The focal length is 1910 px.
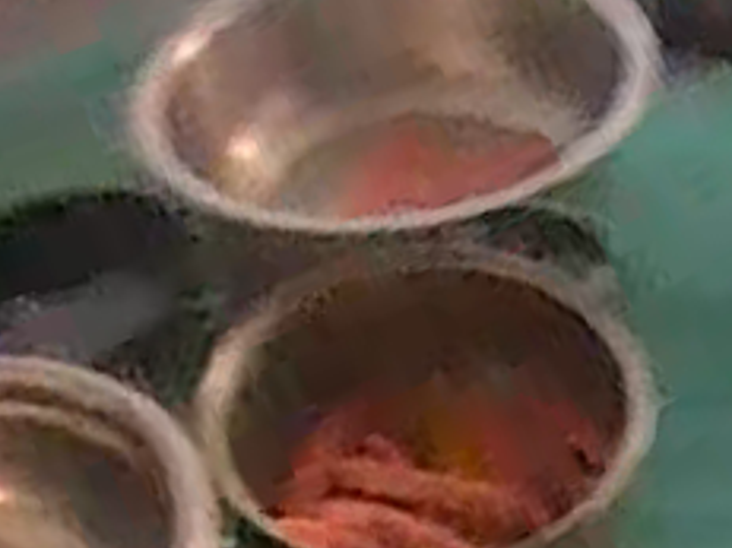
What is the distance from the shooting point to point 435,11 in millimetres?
1355

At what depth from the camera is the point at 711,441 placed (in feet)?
3.580

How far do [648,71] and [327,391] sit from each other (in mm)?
316

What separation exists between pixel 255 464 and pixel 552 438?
16.7 centimetres

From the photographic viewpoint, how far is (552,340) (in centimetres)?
108.4

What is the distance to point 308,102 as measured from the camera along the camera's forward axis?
1.376 m

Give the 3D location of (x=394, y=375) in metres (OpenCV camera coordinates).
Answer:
(0.016, 0.057, 1.083)

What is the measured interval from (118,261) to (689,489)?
0.462 metres

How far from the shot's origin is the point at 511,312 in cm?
109.4

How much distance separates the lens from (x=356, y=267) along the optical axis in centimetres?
112.4

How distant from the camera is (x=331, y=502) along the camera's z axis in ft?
3.431

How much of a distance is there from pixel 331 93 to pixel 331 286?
0.297 meters

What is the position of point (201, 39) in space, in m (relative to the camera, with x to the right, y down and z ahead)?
(-0.114, -0.163, 1.340)

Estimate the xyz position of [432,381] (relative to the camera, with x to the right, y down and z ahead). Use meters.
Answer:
(0.038, 0.061, 1.081)

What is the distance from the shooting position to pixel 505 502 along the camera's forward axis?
41.82 inches

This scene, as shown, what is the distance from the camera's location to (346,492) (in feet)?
3.449
